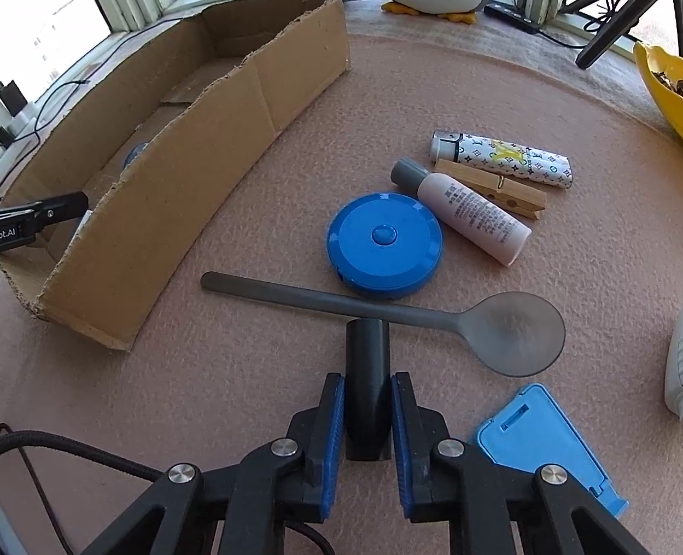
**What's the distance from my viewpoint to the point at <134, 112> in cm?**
22.9 cm

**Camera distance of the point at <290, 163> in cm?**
18.4 cm

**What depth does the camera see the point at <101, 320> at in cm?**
12.2 cm

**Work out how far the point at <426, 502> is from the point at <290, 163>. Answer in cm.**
17.5 cm

